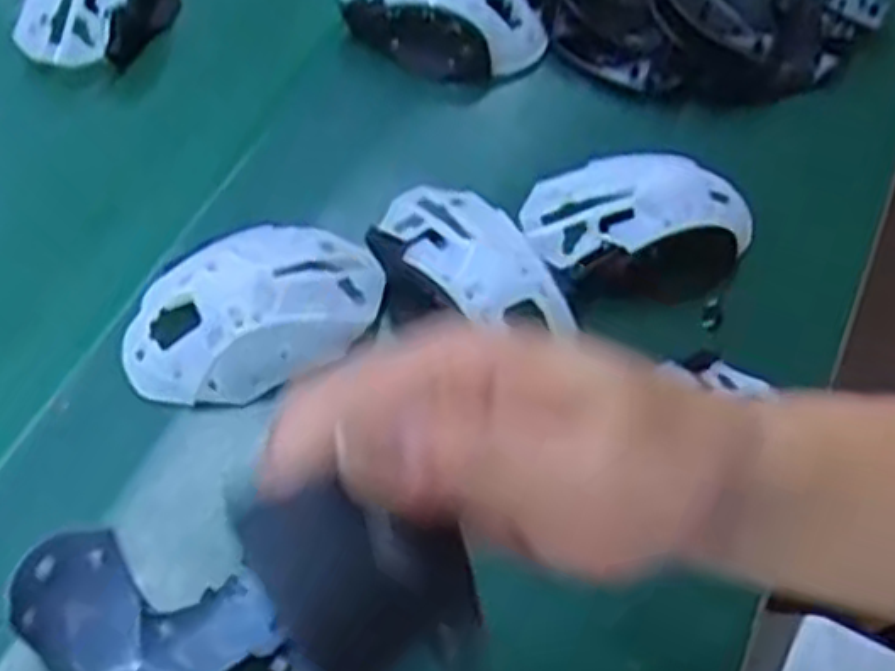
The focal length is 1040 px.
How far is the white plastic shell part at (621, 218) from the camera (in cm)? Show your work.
Opposite edges: (519, 224), (753, 224)
Actual size ≈ 11.2 cm
Size in the image = 753 - 519 = 234 px
Distance from the camera = focal length * actual size / size in the image = 1040 * 11.2 / 234 = 49.8 cm
